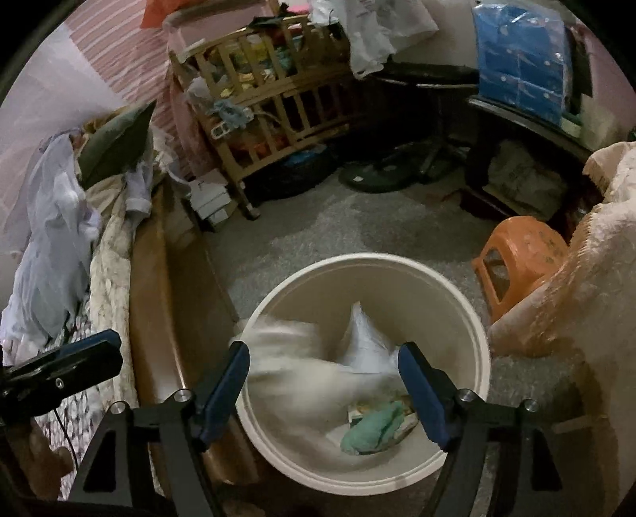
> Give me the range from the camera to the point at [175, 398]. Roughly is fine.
About 7 cm.
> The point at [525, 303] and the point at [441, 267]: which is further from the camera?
The point at [441, 267].
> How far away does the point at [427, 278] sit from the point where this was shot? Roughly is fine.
About 27 cm.
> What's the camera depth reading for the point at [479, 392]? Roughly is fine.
About 18 cm.
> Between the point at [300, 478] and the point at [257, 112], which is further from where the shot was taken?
The point at [257, 112].
